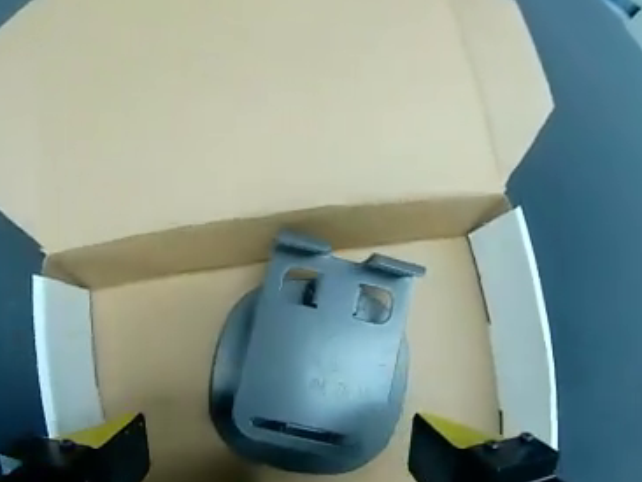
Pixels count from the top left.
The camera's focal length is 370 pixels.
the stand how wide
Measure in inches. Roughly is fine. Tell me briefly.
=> I'd put it at 3 inches.
